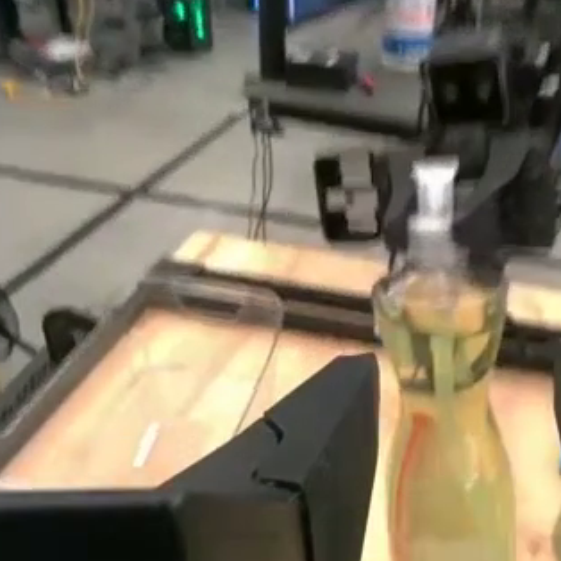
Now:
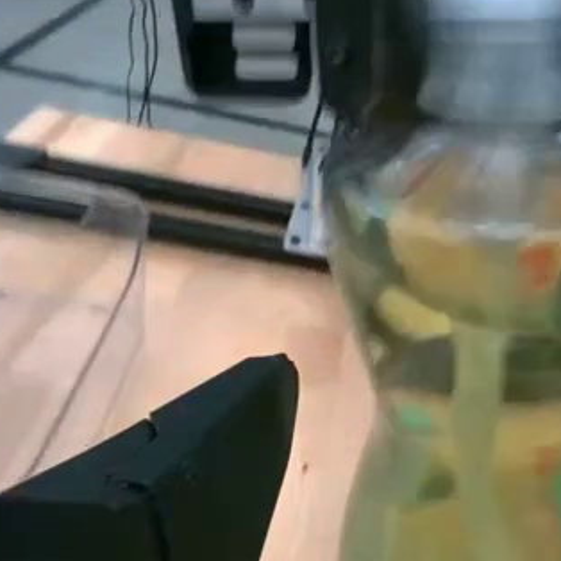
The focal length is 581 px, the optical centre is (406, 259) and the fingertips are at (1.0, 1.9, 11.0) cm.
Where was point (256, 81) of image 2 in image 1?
[357, 233]
